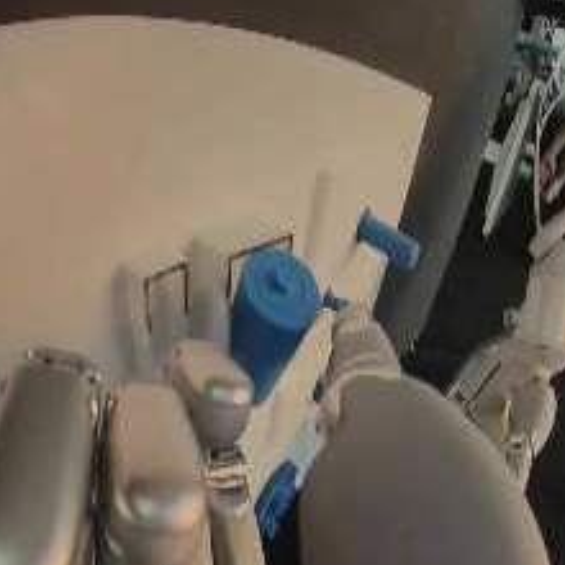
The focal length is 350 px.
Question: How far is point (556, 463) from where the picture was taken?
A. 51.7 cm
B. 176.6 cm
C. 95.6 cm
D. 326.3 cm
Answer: C

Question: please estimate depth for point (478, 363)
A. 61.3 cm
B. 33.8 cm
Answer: B

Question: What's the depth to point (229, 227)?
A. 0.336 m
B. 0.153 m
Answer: B

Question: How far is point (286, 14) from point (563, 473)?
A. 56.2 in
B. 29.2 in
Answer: A

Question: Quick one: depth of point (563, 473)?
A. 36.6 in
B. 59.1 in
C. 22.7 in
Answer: A

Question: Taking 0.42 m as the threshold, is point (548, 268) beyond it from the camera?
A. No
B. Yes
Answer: A

